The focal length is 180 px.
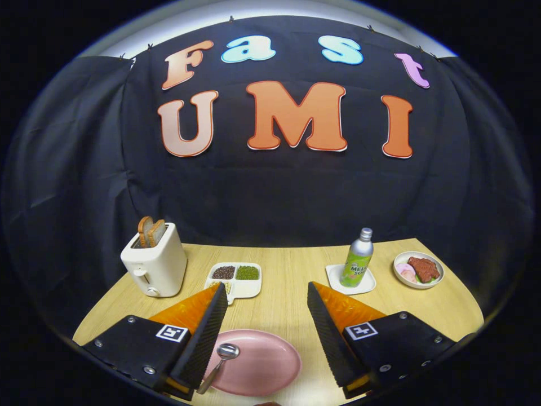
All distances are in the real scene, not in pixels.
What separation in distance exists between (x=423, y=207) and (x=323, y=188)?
518 millimetres

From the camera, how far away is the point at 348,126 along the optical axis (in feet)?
1.844

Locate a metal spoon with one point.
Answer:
[225, 354]

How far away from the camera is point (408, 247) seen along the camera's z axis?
55.9 cm

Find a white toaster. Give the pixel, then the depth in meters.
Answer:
(156, 264), 0.359 meters

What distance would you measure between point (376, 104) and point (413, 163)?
30.6cm

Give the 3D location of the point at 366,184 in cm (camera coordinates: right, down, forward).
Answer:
(36.3, -8.3, 63.5)

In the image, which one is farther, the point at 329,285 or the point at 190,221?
the point at 190,221

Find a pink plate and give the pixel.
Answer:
[265,366]

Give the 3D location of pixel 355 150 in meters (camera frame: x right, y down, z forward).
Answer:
(0.307, -0.218, 0.593)

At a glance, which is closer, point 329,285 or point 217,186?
point 329,285

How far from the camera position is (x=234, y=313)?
0.368m

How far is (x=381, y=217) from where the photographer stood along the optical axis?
676 millimetres

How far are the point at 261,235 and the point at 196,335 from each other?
715 mm

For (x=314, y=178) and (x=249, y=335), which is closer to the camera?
(x=249, y=335)

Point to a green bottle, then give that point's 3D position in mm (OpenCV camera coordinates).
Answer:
[357,259], at (209, 154, 391)

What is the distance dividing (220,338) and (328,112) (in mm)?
795

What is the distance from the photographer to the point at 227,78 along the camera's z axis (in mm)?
543

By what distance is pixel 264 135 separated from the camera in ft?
2.020

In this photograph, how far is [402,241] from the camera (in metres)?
0.615

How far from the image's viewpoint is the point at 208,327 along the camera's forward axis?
77 mm
